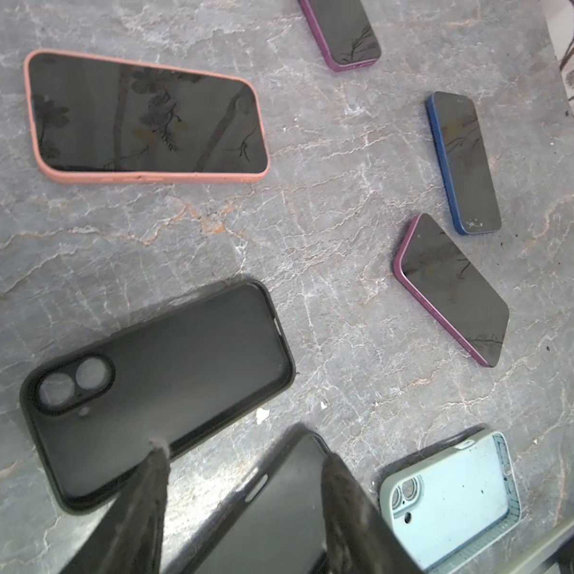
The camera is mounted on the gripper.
- how far left right up down to get on the pink-cased phone near x=60, y=176
- Left 4.0 inches, up 2.3 inches
- What lateral correction lines the TCP up with the dark phone near x=172, y=379?
- Left 1.6 inches
- Please estimate how far the dark phone near x=172, y=379 lies ahead of the gripper tips along its pointing axis.
- 3.4 inches
- Is the gripper going to be short of the pink-cased phone near x=60, y=176 even after moving 2.9 inches in the direction it points? Return a boolean.
- True
- Q: how far are the fingertips from the purple-edged phone near x=433, y=270?
- 10.6 inches
